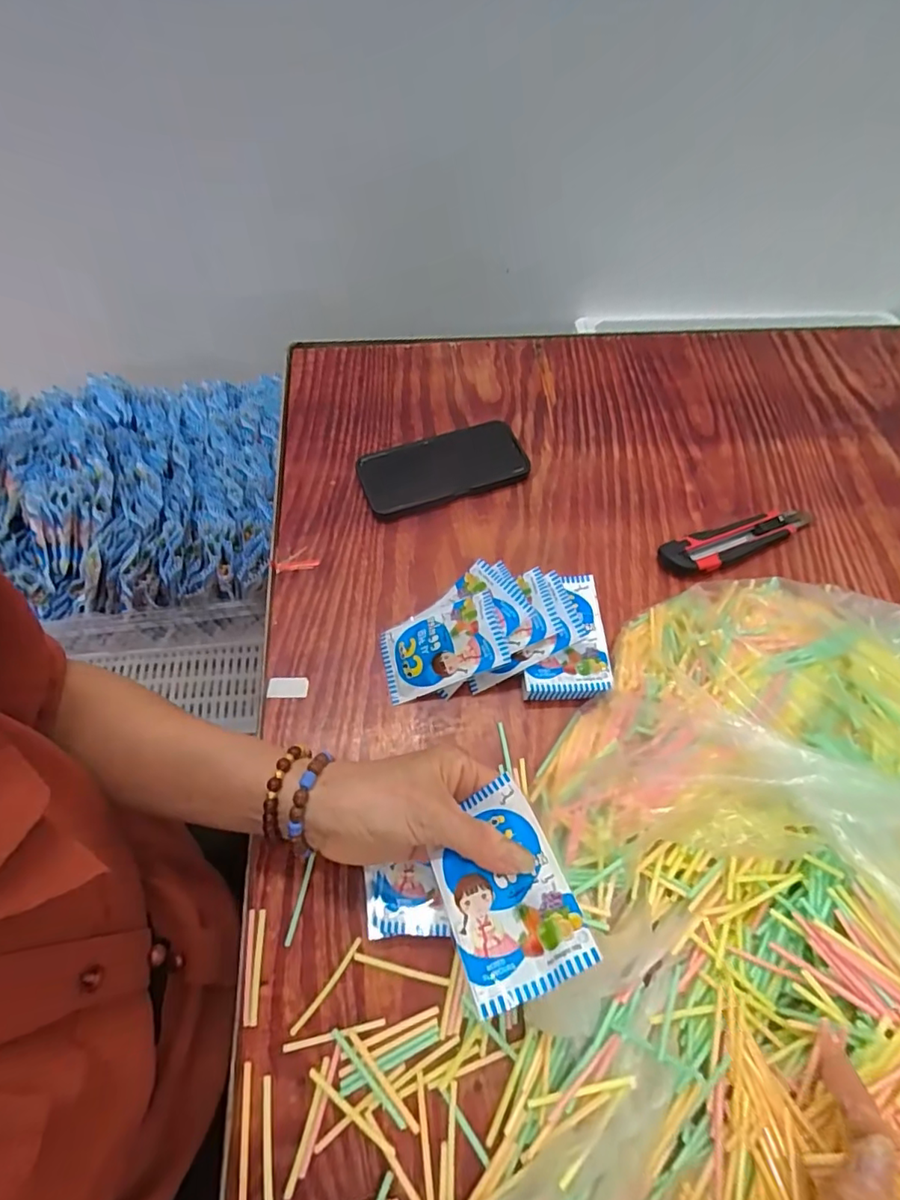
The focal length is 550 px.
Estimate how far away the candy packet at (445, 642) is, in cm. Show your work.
Edges: (383, 667), (500, 627)
Real span parallel to the image plane: about 10.0 cm
Apparent span = sqrt((500 - 383)^2 + (667 - 627)^2) = 124 px
Distance from the camera = focal length * real span / apparent span = 550 * 10.0 / 124 = 44.4 cm
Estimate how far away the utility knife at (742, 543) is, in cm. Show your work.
Edges: (661, 567), (809, 516)
Real span parallel to the image plane: about 14.9 cm
Apparent span = sqrt((809 - 661)^2 + (567 - 516)^2) = 157 px
Distance from the camera = focal length * real span / apparent span = 550 * 14.9 / 157 = 52.2 cm
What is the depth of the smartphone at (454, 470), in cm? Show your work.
Edges: (362, 492), (522, 447)
Real span parallel to the image plane: about 16.8 cm
Apparent span = sqrt((522 - 362)^2 + (492 - 447)^2) = 166 px
Distance from the camera = focal length * real span / apparent span = 550 * 16.8 / 166 = 55.7 cm
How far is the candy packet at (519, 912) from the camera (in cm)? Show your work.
Edges: (461, 802), (550, 991)
Real span parallel to the image plane: about 11.1 cm
Apparent span = sqrt((550 - 461)^2 + (991 - 802)^2) = 209 px
Distance from the camera = focal length * real span / apparent span = 550 * 11.1 / 209 = 29.2 cm
